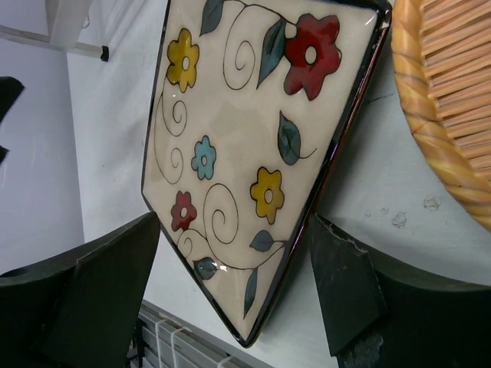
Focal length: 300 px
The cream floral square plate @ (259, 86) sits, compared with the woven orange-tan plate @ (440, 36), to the left in the photo.
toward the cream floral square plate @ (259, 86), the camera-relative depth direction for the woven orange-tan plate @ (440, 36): farther
